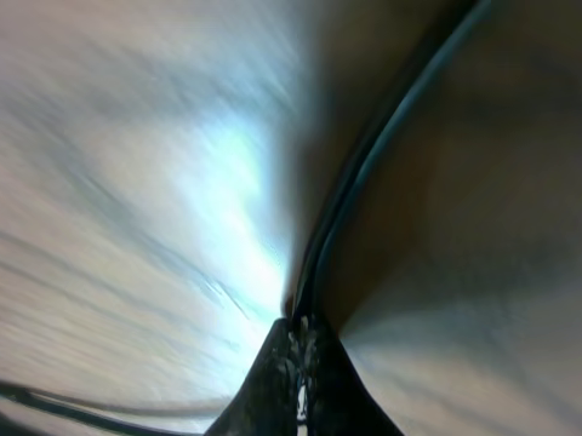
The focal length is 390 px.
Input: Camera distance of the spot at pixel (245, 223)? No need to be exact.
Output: 0.08 metres
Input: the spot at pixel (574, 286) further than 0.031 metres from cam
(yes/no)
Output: yes
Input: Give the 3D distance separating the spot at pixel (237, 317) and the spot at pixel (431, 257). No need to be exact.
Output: 0.05 metres
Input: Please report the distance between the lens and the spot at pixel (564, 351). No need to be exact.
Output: 0.08 metres
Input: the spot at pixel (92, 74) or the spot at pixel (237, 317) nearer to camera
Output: the spot at pixel (92, 74)
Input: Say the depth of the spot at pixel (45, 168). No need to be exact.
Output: 0.09 metres
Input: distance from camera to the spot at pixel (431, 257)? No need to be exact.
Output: 0.08 metres
